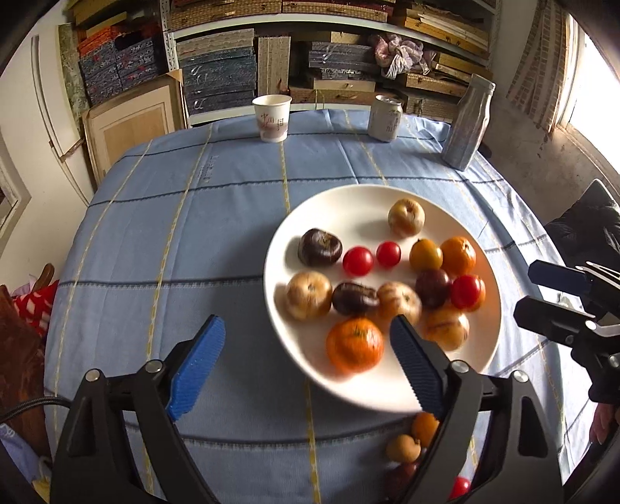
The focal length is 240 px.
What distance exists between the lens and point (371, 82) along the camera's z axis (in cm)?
102.6

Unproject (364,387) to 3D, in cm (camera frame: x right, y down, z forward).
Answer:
(4.6, 10.5, 16.5)

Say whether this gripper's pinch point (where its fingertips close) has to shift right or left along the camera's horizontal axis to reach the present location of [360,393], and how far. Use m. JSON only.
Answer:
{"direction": "right", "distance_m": 0.041}

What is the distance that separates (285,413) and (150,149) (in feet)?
1.860

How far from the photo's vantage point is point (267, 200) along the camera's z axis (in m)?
0.318

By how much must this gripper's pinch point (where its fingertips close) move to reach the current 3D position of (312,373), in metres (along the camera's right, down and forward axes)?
(0.004, 0.049, 0.026)

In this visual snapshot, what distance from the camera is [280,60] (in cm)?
90.8

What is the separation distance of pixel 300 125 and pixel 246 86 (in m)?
0.854

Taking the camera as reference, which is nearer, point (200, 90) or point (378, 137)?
point (378, 137)

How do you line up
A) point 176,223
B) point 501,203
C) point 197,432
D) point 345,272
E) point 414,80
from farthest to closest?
1. point 414,80
2. point 501,203
3. point 176,223
4. point 345,272
5. point 197,432

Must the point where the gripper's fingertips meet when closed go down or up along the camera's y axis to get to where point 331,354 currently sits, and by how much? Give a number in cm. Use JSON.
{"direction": "down", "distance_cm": 3.9}

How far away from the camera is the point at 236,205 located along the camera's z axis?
31.0 cm

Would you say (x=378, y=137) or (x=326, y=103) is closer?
(x=378, y=137)

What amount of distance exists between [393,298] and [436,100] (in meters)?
1.449

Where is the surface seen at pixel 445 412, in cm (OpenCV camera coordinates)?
(4.3, 4.9, 5.3)

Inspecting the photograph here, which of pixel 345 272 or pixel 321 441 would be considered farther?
pixel 345 272

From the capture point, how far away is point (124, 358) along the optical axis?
0.179 meters

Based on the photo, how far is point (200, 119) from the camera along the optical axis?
1.063 m

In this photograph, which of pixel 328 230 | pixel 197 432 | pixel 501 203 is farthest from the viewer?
pixel 501 203

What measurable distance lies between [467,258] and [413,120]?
46.4 centimetres

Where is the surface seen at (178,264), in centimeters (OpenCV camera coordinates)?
(-15.0, 1.0, 25.1)

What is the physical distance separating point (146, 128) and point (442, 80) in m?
1.623

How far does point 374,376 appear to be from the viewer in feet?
0.583

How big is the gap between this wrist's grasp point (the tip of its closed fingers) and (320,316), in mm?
65

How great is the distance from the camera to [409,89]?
1.015 meters

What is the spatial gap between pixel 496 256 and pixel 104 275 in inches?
21.84

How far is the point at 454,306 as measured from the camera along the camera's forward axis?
0.186 meters
